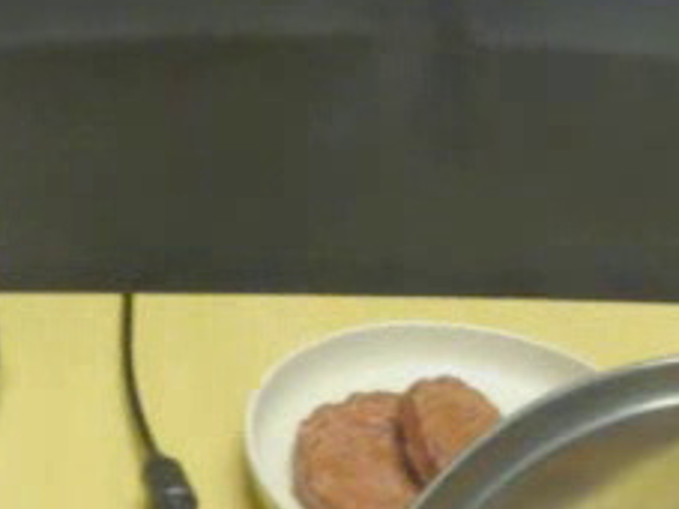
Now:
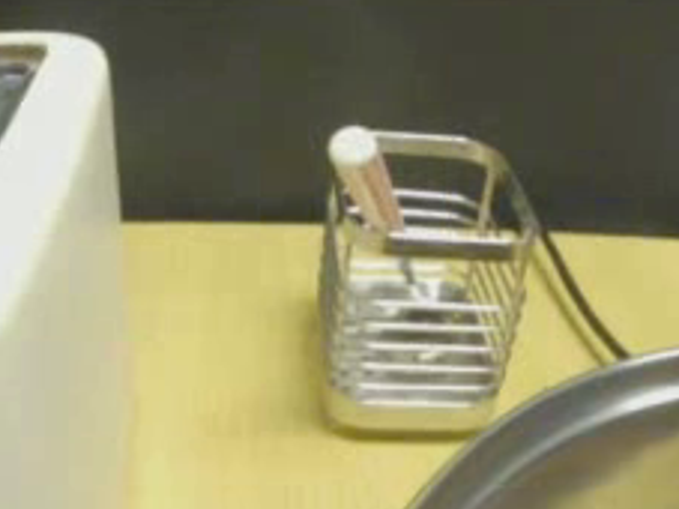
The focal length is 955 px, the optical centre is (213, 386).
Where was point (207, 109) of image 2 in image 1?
out of view
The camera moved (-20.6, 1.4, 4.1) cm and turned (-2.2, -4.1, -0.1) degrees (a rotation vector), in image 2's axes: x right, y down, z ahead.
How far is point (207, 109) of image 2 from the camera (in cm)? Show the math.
In image 1: out of view, so can't triangulate
Estimated depth ≈ 53.0 cm
